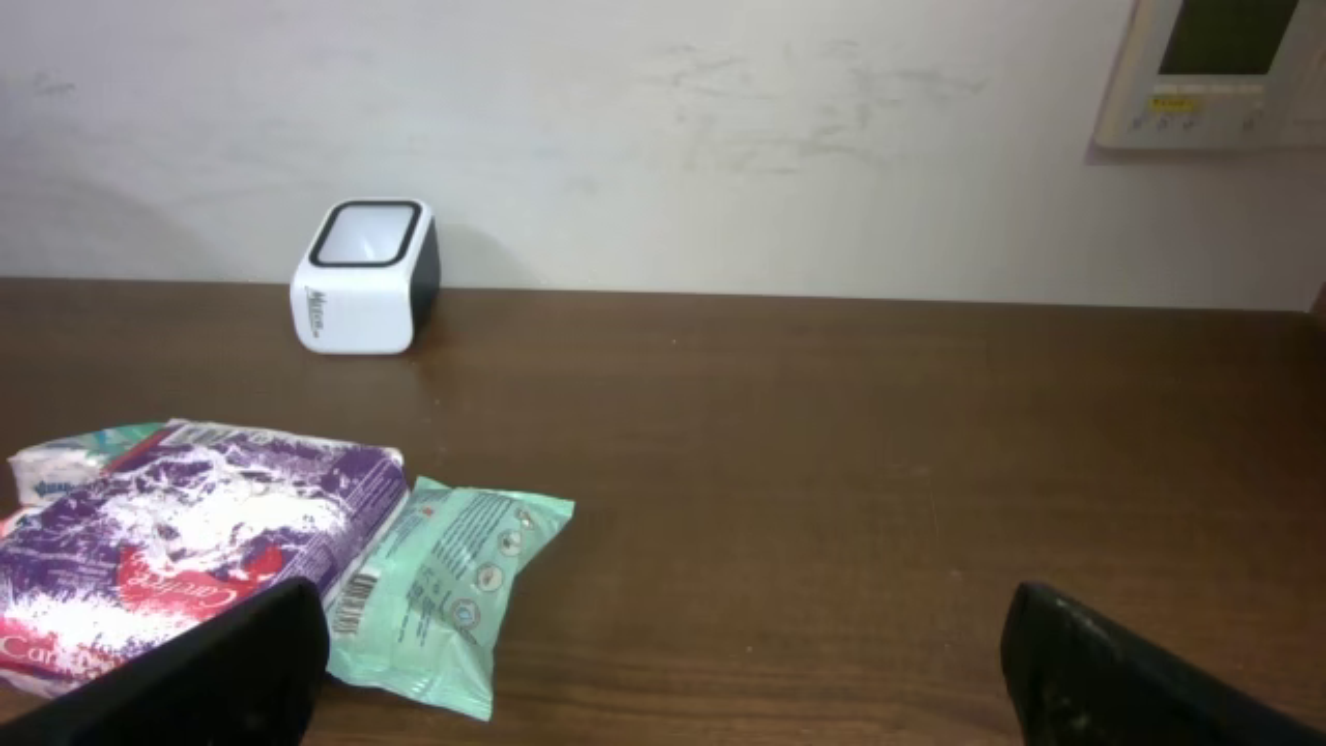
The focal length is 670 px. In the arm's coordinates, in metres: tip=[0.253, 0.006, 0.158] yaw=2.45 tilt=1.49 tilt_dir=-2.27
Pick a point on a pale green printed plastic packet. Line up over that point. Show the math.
Pale green printed plastic packet: pixel (421, 604)
Where the gripper would land: below the picture
Offset right in the picture ≈ -0.091 m
Offset up in the picture ≈ 0.117 m
Picture right, in the arm's axes = (cos(yaw), sin(yaw)) = (cos(2.45), sin(2.45)) = (-0.770, 0.638)
Picture up, in the arm's axes = (-sin(yaw), cos(yaw)) = (-0.638, -0.770)
Move = offset right × picture right + offset up × picture up = -0.091 × (-0.770, 0.638) + 0.117 × (-0.638, -0.770) = (-0.005, -0.148) m
Goal = tip + move = (0.253, 0.006) + (-0.005, -0.148) = (0.248, -0.142) m
Length of the move = √((-0.005)² + (-0.148)²) = 0.148 m
Lined up to begin with (within 0.02 m)? 0.148 ≥ 0.02, so no
